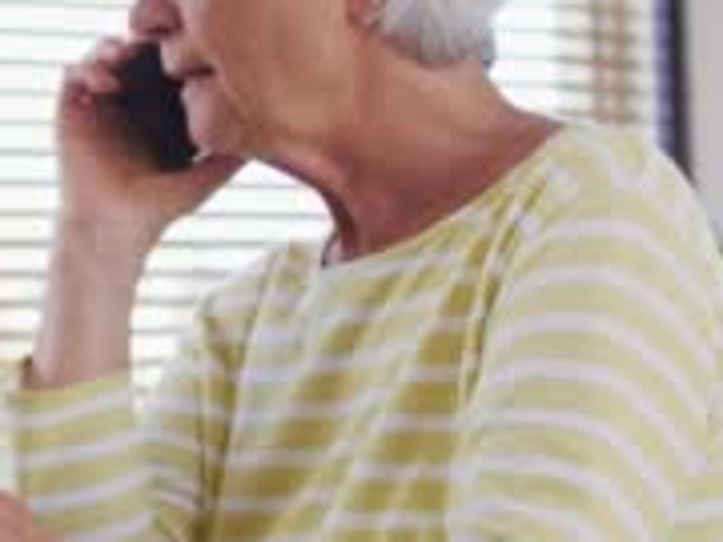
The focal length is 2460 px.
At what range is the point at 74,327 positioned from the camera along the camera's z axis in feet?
5.83

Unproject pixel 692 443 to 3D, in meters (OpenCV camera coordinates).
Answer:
(0.20, 0.10, 1.47)

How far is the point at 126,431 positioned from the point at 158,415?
11 cm

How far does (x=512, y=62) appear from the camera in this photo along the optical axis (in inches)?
146

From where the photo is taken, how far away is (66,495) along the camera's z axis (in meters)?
1.72

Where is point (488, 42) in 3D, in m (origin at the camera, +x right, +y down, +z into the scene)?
(0.09, -0.17, 1.78)

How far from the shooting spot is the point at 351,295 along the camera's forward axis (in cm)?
173

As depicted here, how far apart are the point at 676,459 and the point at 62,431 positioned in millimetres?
491

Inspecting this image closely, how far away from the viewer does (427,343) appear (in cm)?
164

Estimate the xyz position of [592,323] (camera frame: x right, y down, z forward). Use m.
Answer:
(0.13, 0.03, 1.44)

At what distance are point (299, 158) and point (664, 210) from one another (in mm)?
312

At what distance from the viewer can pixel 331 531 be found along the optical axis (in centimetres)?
163

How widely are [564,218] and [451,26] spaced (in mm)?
272

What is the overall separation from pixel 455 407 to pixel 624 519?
0.24 meters

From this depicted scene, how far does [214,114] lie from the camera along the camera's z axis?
1.77 metres

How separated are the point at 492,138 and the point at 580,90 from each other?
2054mm

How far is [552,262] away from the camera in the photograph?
1.49 m

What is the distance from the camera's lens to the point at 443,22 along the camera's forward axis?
1.74 metres
